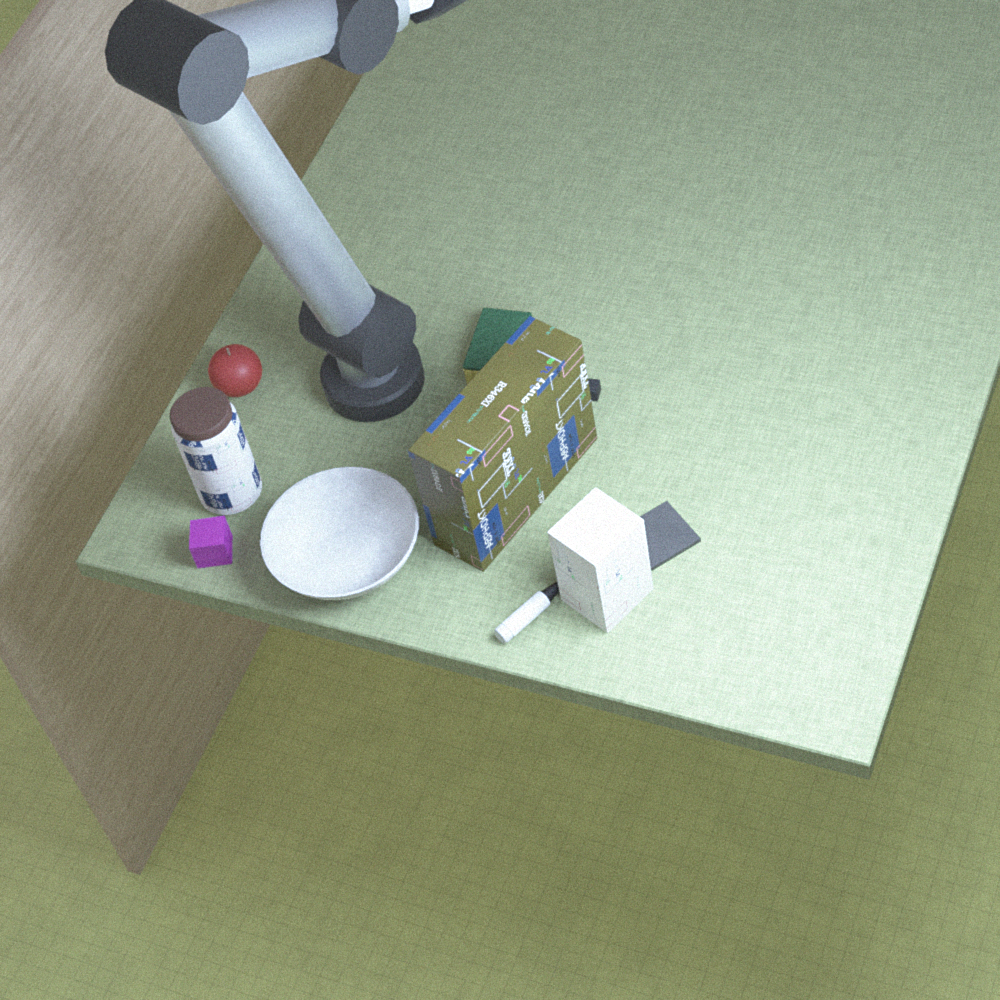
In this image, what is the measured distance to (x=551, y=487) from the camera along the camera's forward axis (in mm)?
2310

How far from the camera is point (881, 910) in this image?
9.415ft

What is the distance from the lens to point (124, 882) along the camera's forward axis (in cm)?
305.7

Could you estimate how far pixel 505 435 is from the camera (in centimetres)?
217.4

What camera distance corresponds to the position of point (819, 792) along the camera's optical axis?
9.808 feet

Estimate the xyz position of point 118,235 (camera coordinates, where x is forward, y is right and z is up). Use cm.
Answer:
(262.6, -47.0, 32.6)

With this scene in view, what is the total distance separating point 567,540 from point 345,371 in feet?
1.318

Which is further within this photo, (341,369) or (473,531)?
(341,369)

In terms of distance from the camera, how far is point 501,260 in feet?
8.321

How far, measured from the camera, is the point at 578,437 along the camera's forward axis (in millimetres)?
2312

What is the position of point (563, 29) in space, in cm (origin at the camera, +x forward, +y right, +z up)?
(277.0, 8.3, 61.1)

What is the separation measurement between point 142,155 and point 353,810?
1.005 meters

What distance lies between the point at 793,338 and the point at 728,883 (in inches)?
34.69

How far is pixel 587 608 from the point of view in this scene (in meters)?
2.191

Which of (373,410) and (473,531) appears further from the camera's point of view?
(373,410)

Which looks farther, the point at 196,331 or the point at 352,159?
the point at 196,331

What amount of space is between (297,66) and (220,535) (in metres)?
0.938

